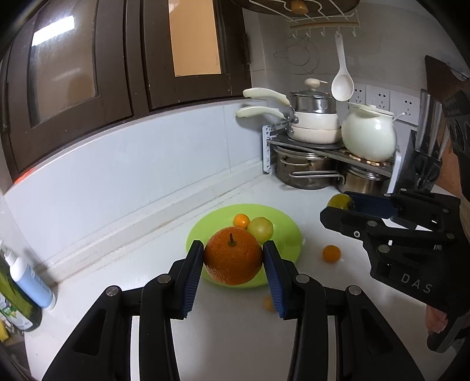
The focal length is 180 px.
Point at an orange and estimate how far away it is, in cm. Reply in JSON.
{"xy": [232, 251], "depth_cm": 10.4}
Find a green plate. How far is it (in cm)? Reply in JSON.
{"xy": [286, 237], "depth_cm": 33.2}
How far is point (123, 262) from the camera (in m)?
0.316
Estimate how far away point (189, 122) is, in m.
0.383
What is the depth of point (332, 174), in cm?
42.3
